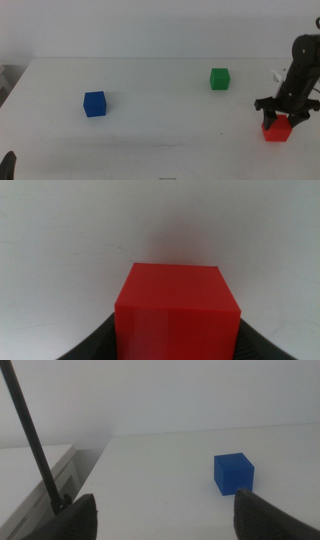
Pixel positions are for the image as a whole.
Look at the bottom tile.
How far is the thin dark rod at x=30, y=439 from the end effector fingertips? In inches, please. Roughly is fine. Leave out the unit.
16
